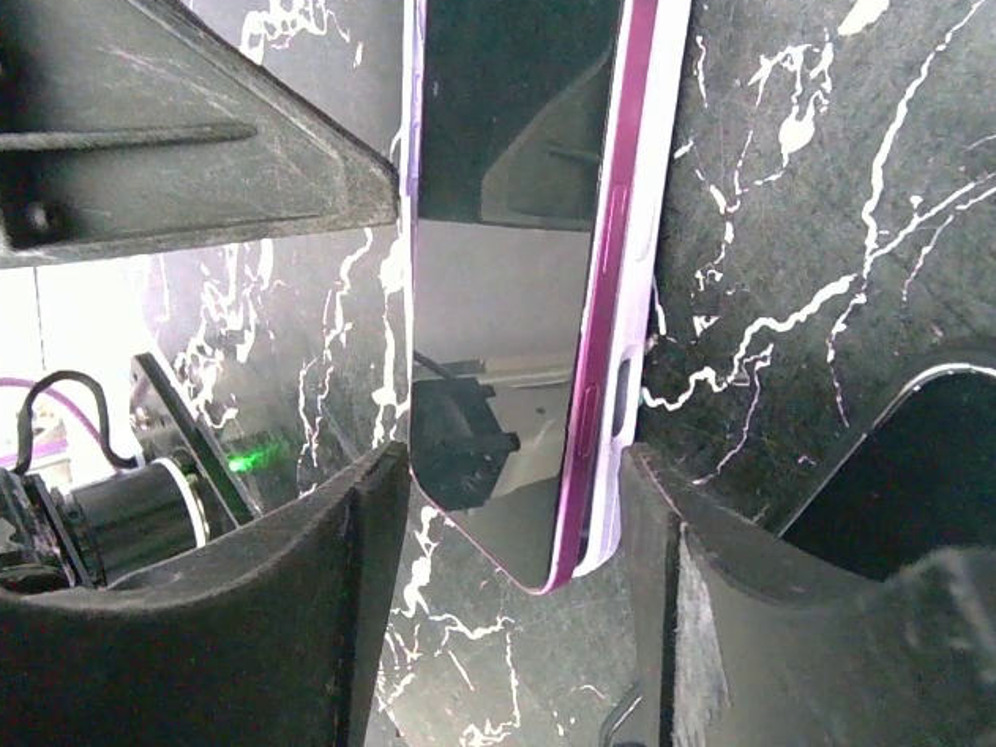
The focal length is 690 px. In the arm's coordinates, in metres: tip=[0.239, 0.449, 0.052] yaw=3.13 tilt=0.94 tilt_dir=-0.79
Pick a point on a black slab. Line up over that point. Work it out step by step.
Black slab: pixel (982, 479)
Spot straight below the gripper: (558, 437)
Gap right in the picture ≈ 0.084 m
Gap up in the picture ≈ 0.013 m (measured in the arm's xy plane; from this camera angle, the point appears below the landing spot)
Picture right, in the arm's axes = (cos(yaw), sin(yaw)) = (cos(3.13), sin(3.13)) = (-1.000, 0.012)
Picture up, in the arm's axes = (-sin(yaw), cos(yaw)) = (-0.012, -1.000)
Move = gap right × picture right + gap up × picture up = 0.084 × (-1.000, 0.012) + 0.013 × (-0.012, -1.000) = (-0.084, -0.012) m
Target = tip + move = (0.239, 0.449) + (-0.084, -0.012) = (0.155, 0.437) m
Length of the move = √((-0.084)² + (-0.012)²) = 0.085 m
Lined up already (within 0.02 m)? 0.085 ≥ 0.02, so no
